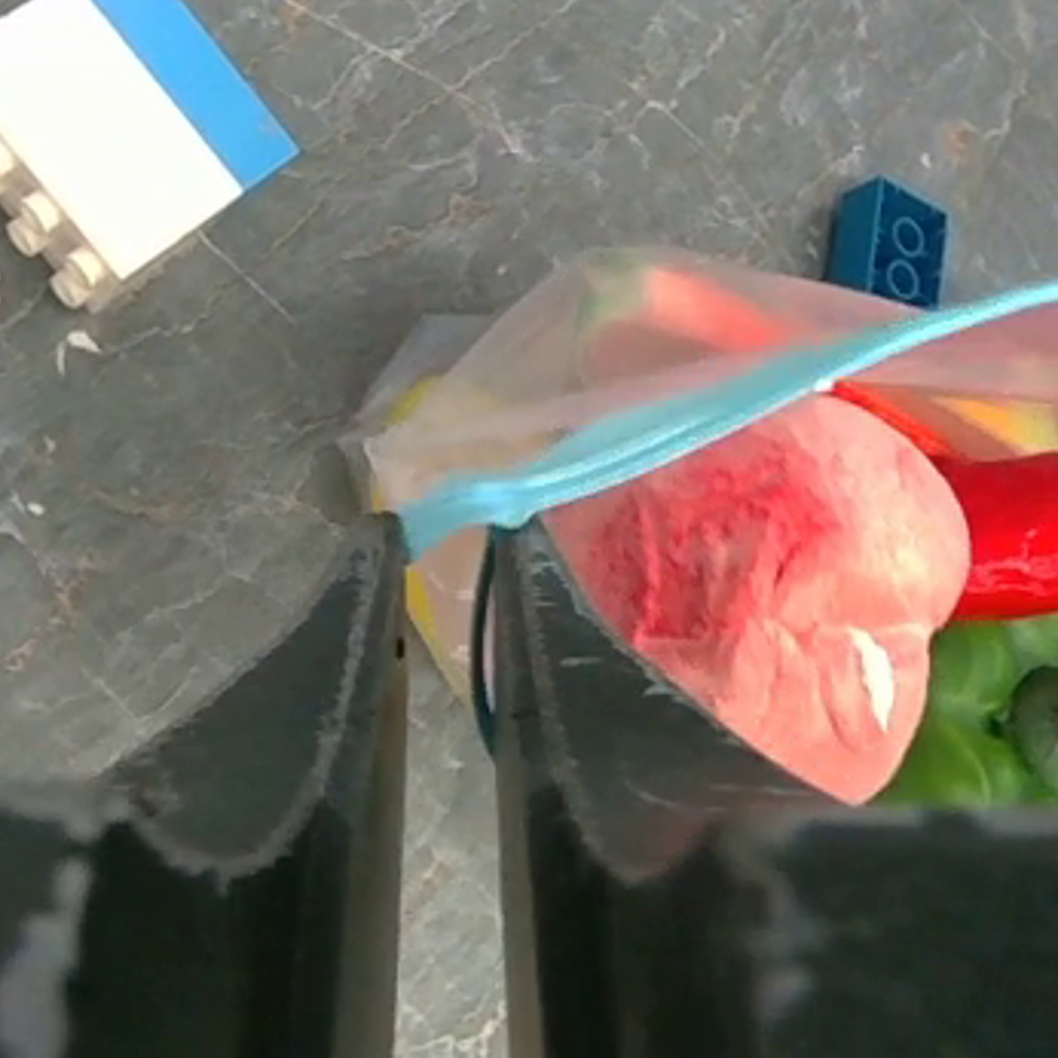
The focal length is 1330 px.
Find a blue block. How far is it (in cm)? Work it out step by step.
Position in the image: (891, 230)
Edge pixels: (834, 224), (946, 256)
Size in pixels = √((946 - 834)² + (256 - 224)²) = 116 px
Actual size ≈ 3.9 cm
Depth = focal length × actual size / size in pixels = 1330 × 3.9 / 116 = 44.7 cm
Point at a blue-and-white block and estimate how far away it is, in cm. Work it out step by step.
Position in the image: (108, 129)
Edge pixels: (11, 12), (186, 237)
Size in pixels = √((186 - 11)² + (237 - 12)²) = 285 px
Actual size ≈ 6.4 cm
Depth = focal length × actual size / size in pixels = 1330 × 6.4 / 285 = 29.9 cm
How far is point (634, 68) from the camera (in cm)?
42.5
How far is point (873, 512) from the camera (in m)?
0.188
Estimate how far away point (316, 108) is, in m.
0.367
